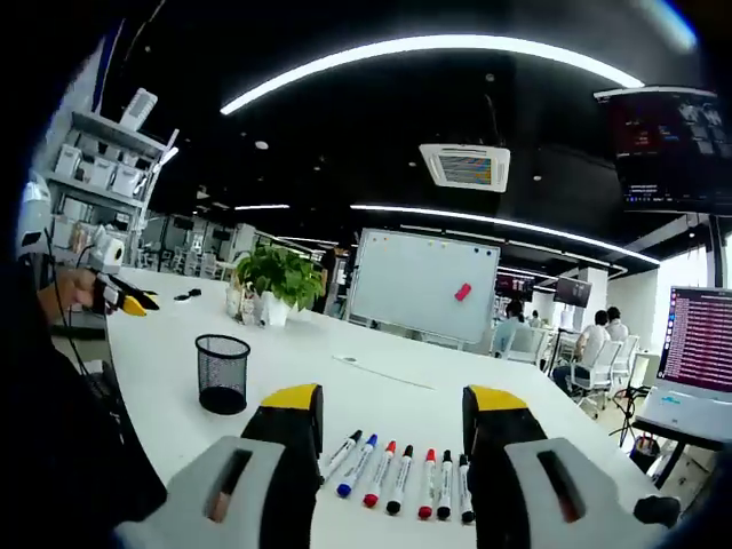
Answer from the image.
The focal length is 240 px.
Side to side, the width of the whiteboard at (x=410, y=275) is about 59.5 cm.
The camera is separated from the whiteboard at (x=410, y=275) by 153.1 cm.
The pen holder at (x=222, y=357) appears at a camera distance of 24.7 cm.
